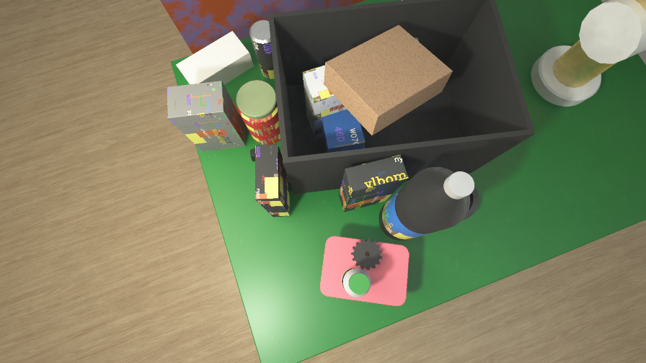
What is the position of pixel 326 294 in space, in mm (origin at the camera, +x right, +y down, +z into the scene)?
(7, 195, 573)

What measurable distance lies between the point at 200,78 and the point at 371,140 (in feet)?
1.272

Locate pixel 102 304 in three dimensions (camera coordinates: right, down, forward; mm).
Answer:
(-831, 464, 1252)

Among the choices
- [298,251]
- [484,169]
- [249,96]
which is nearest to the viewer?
[249,96]

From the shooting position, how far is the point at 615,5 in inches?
21.66

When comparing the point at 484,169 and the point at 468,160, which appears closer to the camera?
the point at 468,160

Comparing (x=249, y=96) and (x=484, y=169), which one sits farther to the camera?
(x=484, y=169)

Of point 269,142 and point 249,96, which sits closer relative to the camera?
point 249,96

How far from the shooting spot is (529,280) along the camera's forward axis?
1.280 metres

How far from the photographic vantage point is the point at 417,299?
2.127 ft

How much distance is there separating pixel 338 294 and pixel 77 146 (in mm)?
1394

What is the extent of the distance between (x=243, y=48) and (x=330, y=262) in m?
0.491

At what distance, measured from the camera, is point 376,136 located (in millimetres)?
728

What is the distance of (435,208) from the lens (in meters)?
0.424

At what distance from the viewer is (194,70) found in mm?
709

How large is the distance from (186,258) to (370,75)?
1092 millimetres

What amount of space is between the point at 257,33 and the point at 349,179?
0.355 m

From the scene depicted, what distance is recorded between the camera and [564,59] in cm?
69.8

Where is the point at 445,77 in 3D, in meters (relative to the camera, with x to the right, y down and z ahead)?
(0.194, -0.165, 0.526)

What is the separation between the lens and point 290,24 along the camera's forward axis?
566 millimetres

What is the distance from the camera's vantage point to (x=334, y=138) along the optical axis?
1.975ft

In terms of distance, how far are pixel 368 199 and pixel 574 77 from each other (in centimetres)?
51.7

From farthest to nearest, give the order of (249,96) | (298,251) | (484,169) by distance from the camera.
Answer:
(484,169) → (298,251) → (249,96)
